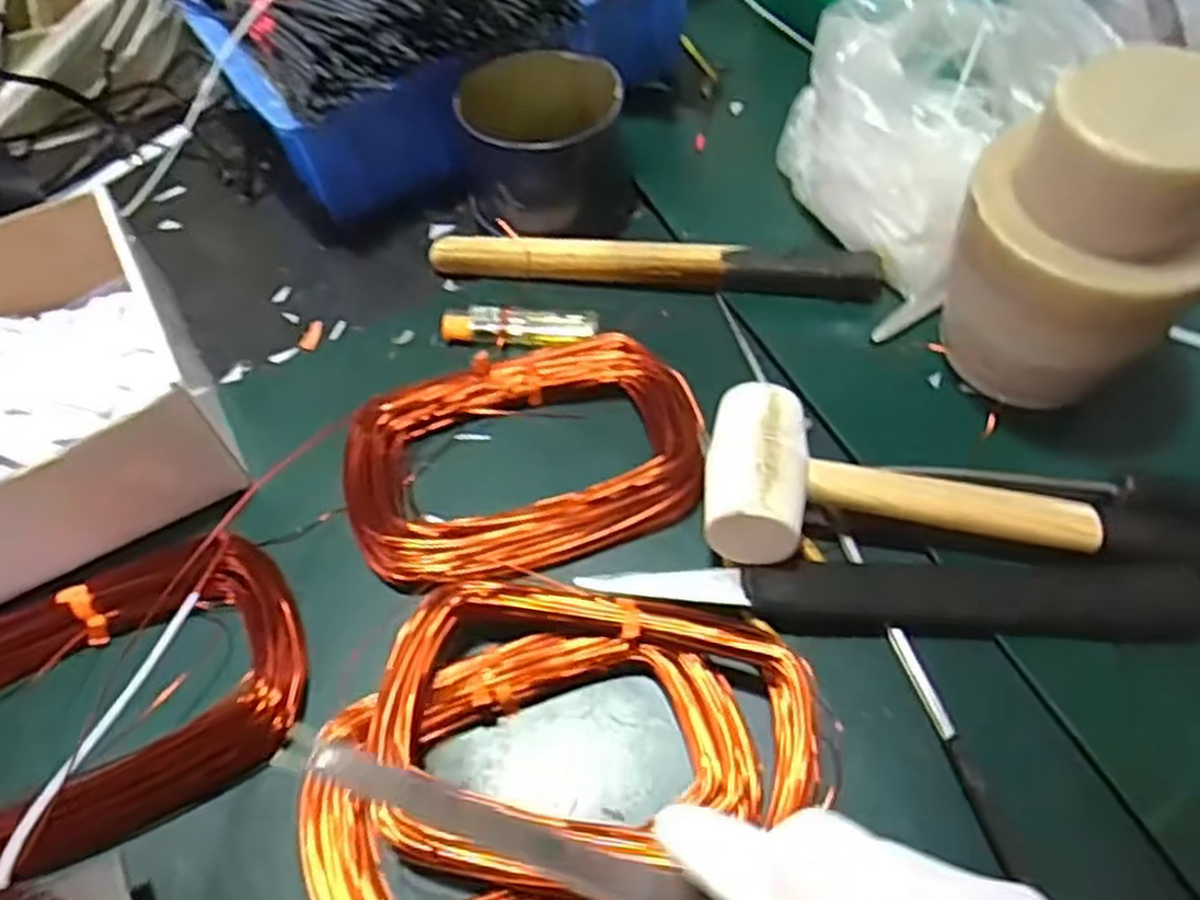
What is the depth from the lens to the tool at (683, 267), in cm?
48.5
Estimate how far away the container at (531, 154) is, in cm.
50.7
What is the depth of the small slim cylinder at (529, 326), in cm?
47.5
